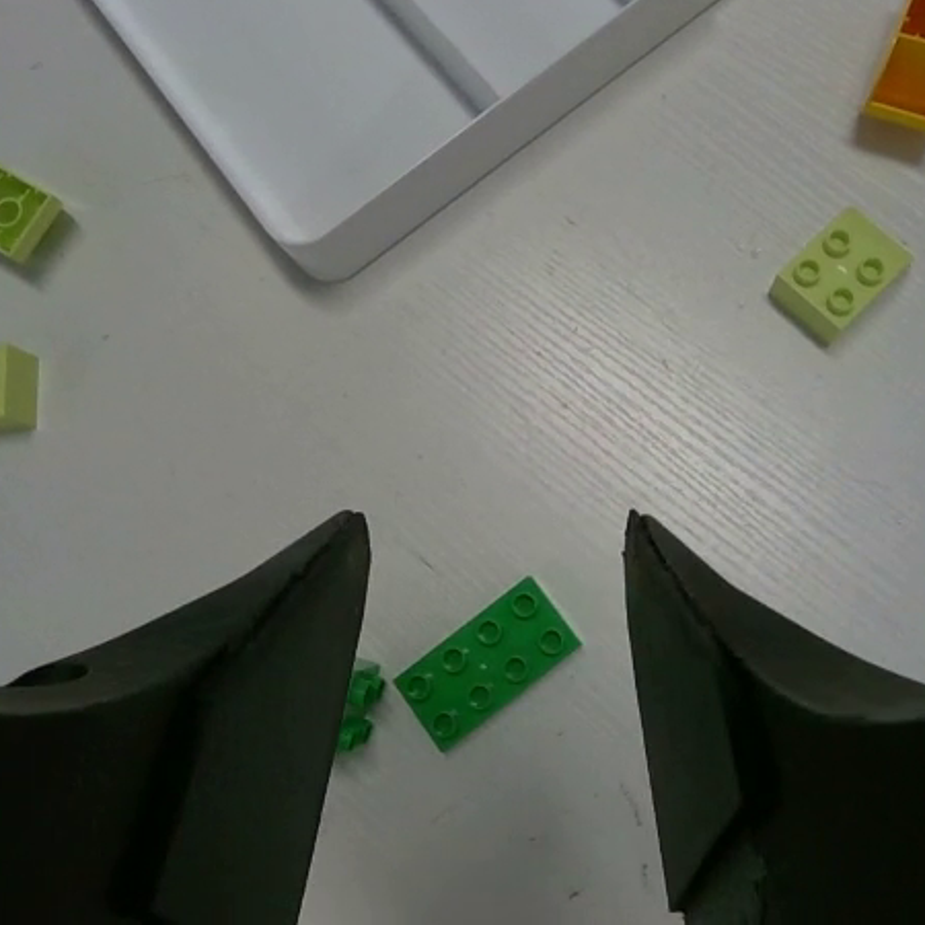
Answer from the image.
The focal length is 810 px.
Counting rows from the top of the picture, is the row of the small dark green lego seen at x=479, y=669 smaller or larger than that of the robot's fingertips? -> larger
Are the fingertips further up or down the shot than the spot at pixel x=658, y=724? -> up
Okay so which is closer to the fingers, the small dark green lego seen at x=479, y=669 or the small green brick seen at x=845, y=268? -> small dark green lego
